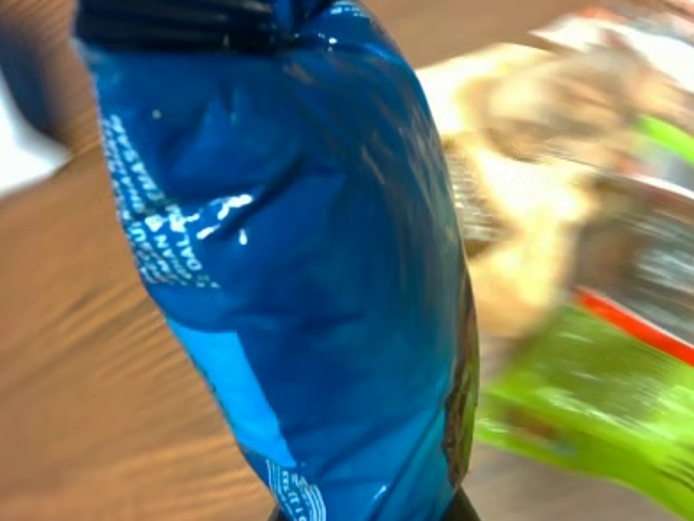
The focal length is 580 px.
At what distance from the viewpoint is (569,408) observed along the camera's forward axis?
0.872ft

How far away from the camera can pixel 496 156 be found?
0.289 meters

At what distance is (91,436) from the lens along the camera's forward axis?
41.3cm

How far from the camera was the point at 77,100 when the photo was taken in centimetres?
42.5

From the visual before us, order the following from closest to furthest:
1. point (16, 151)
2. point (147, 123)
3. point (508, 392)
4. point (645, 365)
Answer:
point (147, 123) < point (645, 365) < point (508, 392) < point (16, 151)

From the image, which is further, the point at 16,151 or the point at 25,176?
the point at 25,176

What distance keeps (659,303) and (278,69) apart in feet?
0.823

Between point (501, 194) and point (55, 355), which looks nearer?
point (501, 194)

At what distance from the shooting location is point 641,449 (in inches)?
9.98

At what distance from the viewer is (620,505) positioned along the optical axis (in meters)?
0.314

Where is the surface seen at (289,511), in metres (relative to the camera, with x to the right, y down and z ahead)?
(-0.007, 0.029, 0.066)

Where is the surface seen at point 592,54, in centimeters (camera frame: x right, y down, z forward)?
(13.0, -11.0, 30.0)

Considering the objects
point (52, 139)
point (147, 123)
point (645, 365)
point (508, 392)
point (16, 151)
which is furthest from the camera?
point (52, 139)

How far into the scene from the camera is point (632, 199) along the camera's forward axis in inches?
10.45

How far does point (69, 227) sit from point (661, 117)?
0.387 meters

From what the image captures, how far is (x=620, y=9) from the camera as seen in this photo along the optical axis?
31.5 cm

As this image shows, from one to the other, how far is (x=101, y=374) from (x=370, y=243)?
40.0 cm

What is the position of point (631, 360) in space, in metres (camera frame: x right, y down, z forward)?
(0.132, 0.046, 0.258)

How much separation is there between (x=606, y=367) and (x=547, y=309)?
0.038 meters

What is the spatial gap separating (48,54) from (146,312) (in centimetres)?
20.6

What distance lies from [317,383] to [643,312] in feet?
0.795

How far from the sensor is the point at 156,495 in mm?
397
